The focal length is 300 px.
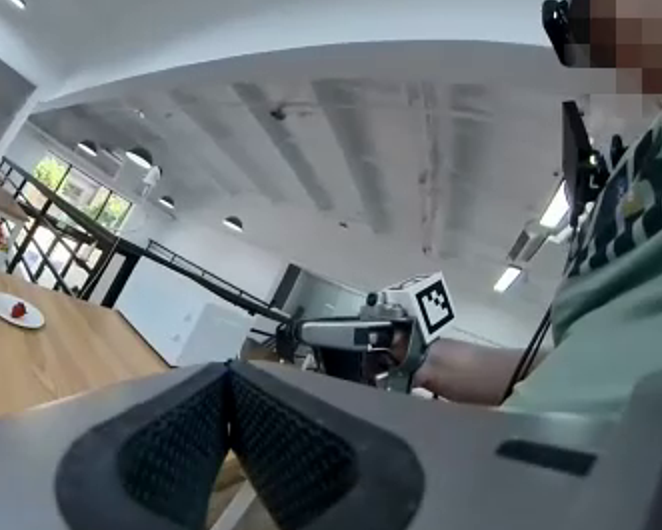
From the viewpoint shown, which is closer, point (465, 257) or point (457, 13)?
point (457, 13)

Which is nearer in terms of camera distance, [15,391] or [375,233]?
[15,391]

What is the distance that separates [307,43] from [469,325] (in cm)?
620.9

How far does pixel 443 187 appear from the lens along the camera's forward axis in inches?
168.55

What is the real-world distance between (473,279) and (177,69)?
649.3 centimetres

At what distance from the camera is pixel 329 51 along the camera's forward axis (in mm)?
1148

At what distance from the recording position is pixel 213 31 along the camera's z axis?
1.60 metres

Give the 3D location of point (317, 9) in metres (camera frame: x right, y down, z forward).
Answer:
(0.025, -1.351, 1.308)

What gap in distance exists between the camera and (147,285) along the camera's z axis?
99.2 cm

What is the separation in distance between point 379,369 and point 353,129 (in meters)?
4.14

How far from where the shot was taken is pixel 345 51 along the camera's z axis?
1.12 meters

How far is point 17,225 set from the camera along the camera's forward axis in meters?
1.27

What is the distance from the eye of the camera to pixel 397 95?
10.237ft

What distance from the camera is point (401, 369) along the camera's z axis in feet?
1.23

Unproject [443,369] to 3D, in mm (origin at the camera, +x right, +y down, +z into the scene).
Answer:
(152, 138, 419)

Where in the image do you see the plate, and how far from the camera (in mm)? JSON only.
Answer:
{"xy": [25, 323], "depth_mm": 464}

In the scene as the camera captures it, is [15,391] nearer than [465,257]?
Yes

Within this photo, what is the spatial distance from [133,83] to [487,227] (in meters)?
5.05
